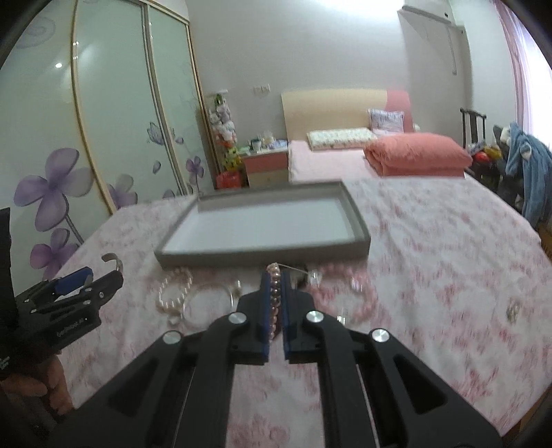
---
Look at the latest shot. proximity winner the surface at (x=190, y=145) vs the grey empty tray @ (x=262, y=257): The grey empty tray @ (x=262, y=257).
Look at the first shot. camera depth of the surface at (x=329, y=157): 1.63 metres.
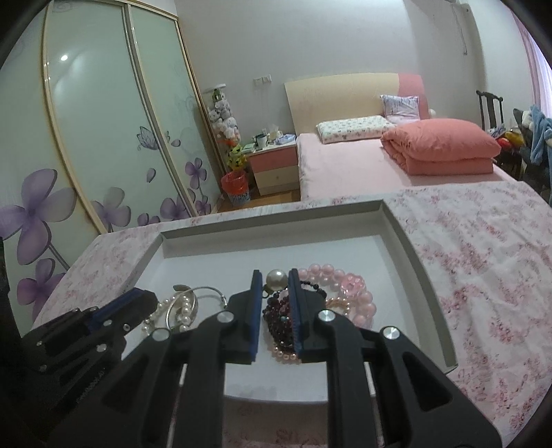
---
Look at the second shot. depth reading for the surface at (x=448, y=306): 0.13 metres.
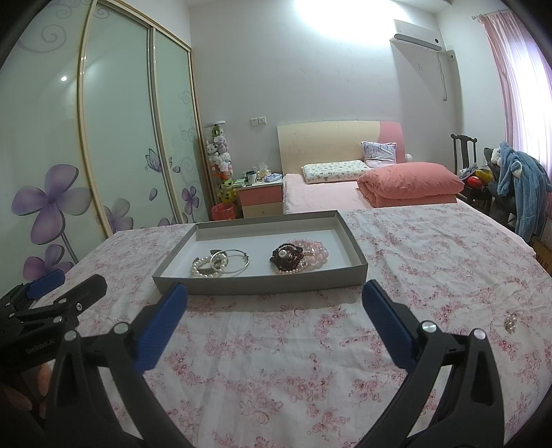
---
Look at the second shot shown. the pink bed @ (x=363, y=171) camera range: 1.08 metres.
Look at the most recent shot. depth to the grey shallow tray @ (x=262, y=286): 0.28 metres.
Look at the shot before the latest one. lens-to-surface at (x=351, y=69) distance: 1.58 metres.
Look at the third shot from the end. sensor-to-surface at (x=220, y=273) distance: 0.29 metres.
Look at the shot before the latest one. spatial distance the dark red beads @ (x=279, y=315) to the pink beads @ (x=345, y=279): 0.07 metres.
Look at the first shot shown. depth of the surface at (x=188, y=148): 1.80 metres.
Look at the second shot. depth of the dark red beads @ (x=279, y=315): 0.16 metres.
